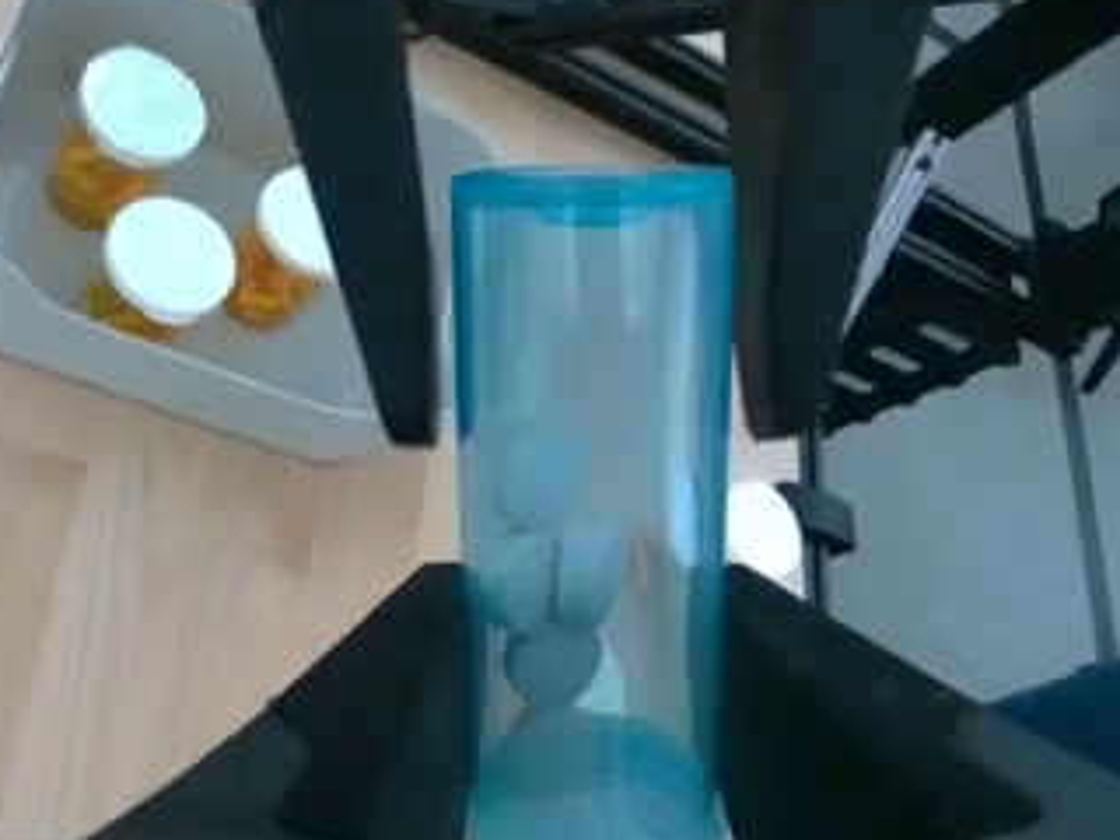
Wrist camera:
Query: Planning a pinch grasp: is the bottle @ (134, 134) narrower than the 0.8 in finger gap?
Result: No.
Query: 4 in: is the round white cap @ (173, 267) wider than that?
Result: No.
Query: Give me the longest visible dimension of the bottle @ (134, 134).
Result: Around 2.8 in, longest side.
